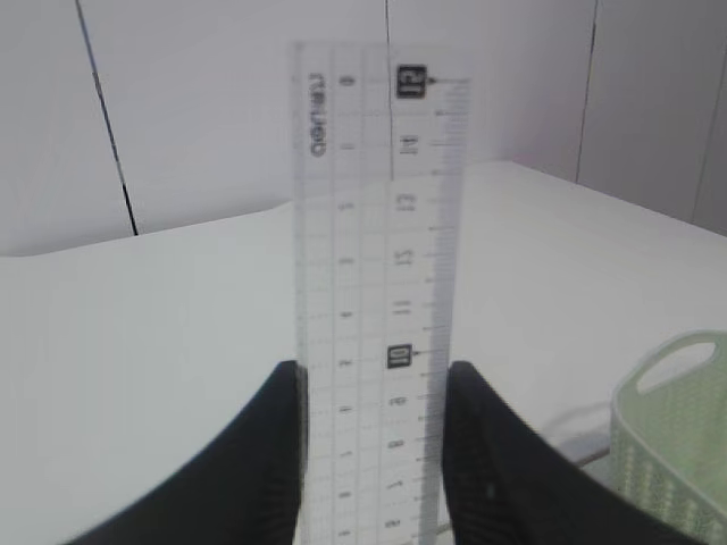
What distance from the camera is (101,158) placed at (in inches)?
28.90

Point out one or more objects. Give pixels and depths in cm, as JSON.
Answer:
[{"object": "ruler", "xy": [374, 249], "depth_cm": 11.1}]

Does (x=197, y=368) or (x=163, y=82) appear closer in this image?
(x=197, y=368)

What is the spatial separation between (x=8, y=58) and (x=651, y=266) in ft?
2.487

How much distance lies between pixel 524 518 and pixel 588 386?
400 mm

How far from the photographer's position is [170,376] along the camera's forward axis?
466 millimetres

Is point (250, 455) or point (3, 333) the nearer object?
point (250, 455)

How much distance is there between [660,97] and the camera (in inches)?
42.70

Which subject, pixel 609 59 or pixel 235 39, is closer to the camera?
pixel 235 39

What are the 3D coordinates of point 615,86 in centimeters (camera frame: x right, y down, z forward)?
(46.0, -30.6, 103.1)

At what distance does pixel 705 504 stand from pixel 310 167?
222 millimetres

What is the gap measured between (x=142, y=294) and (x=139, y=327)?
0.070 meters

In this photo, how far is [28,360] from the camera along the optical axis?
1.637 feet

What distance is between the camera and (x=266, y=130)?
2.645ft

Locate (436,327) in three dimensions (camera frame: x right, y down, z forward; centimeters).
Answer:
(1.5, 1.5, 11.6)

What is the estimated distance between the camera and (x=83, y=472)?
0.375 metres

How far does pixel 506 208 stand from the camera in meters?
0.776

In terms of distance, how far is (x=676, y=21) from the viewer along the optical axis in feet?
3.351
